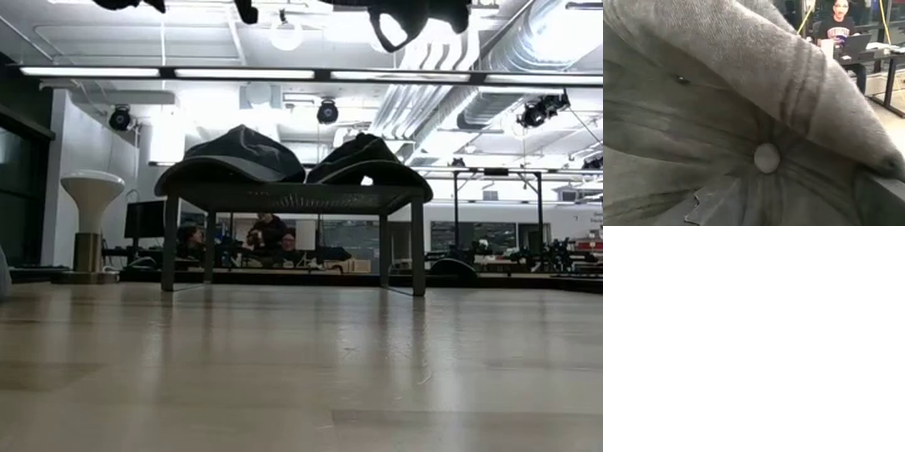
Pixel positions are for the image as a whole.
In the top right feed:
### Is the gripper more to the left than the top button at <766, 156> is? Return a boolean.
false

